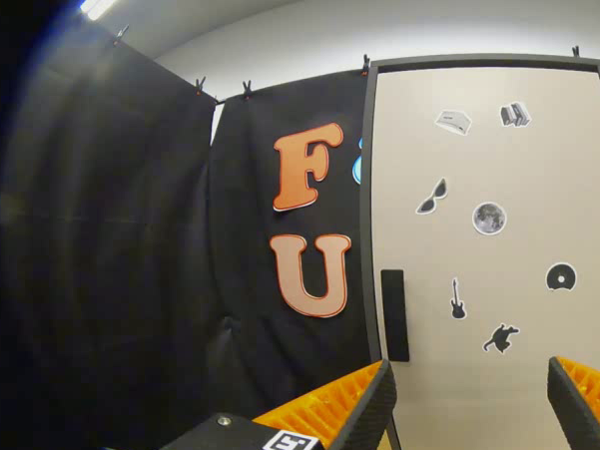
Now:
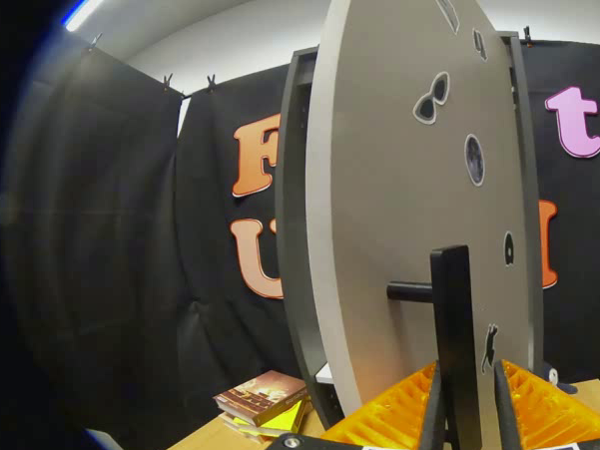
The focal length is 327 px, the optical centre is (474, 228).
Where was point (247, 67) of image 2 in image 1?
[284, 75]
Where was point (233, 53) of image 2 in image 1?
[268, 59]
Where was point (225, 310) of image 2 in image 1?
[259, 328]
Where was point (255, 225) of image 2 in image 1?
[297, 242]
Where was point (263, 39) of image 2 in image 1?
[299, 46]
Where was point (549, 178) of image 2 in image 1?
out of view
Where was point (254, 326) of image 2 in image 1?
[290, 345]
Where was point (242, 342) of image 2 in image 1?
[276, 361]
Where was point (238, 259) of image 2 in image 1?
[277, 276]
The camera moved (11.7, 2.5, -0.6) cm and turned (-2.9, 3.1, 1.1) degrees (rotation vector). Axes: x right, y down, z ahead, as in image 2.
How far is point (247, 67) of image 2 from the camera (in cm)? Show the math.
Match in image 1: (284, 75)
Lens distortion: too large to triangulate
Depth by eye ~ 121.3 cm
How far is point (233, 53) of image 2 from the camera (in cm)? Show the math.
Match in image 1: (268, 59)
Lens distortion: too large to triangulate
Depth by eye ~ 120.5 cm
